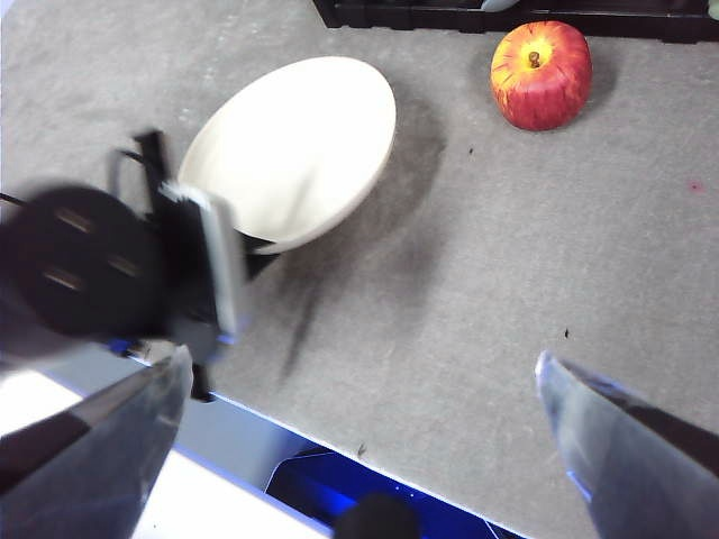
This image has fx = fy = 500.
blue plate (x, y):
no blue plate visible
